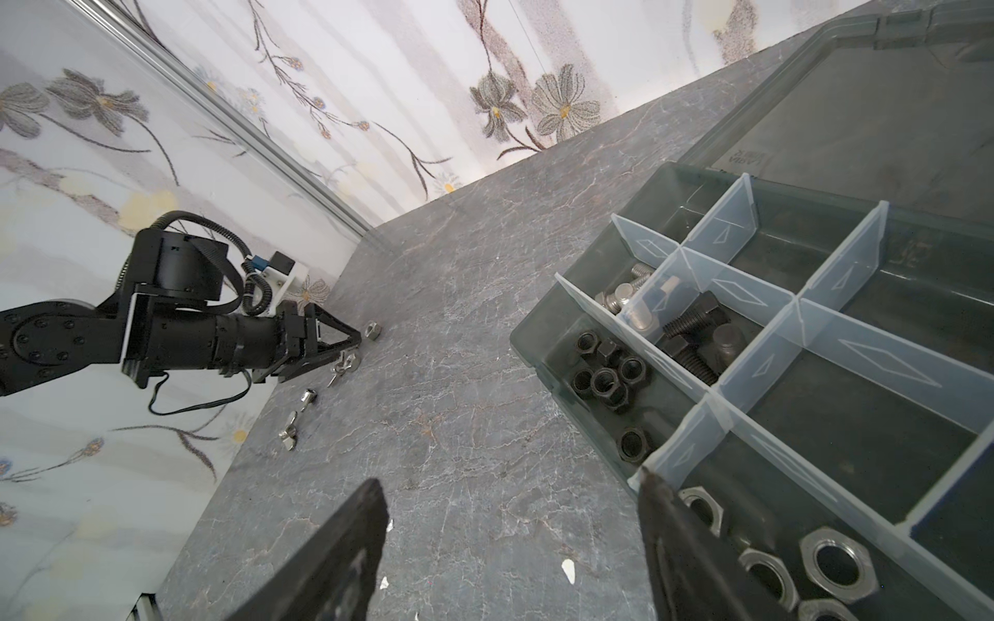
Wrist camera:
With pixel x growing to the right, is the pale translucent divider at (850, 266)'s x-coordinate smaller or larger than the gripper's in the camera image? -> larger
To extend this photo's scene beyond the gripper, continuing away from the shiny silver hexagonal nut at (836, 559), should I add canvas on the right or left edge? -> left
